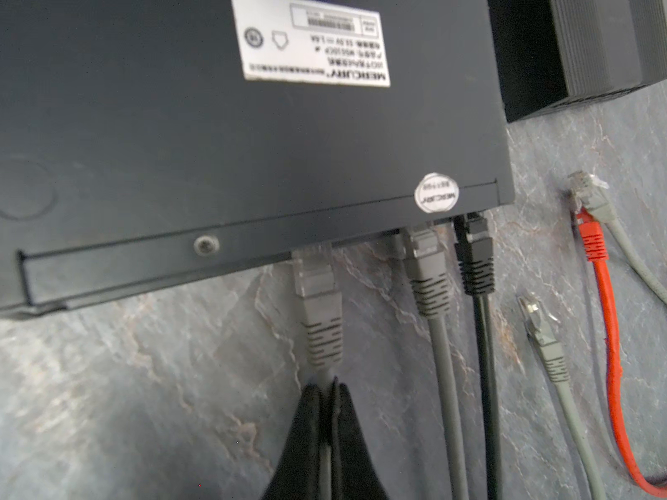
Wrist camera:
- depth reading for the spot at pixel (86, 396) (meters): 0.073
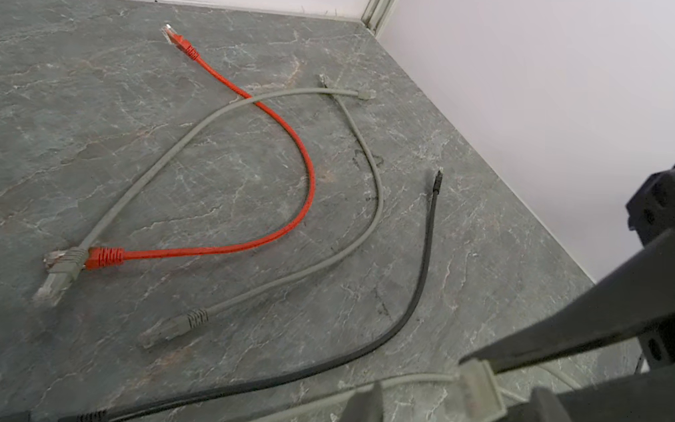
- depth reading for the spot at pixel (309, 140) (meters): 0.565
